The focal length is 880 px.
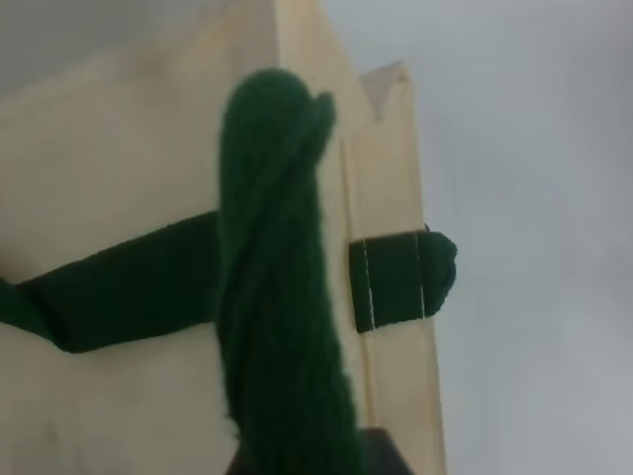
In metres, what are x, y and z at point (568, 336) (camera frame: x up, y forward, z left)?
(-0.055, 0.495, -0.139)

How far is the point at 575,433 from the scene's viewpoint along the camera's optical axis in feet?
1.584

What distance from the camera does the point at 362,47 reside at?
50.9 centimetres

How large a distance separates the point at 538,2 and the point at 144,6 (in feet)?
0.765

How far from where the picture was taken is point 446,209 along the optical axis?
49.7 centimetres

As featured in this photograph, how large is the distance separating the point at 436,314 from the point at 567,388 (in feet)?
0.273

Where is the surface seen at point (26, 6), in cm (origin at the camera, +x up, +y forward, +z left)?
(12.5, 47.9, 15.7)

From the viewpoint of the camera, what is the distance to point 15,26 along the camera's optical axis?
47.5cm

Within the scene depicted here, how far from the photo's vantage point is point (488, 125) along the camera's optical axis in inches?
20.33

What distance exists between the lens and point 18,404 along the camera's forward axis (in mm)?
410

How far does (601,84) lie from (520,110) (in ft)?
0.183

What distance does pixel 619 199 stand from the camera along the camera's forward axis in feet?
1.714

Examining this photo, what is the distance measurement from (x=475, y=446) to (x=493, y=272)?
9.6 centimetres

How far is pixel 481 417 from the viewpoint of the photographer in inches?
18.60

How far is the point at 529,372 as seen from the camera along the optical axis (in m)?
0.485

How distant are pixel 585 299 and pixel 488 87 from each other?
0.438 ft

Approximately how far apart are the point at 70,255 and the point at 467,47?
26.1 cm

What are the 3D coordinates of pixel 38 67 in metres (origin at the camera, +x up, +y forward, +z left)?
(0.091, 0.473, 0.149)
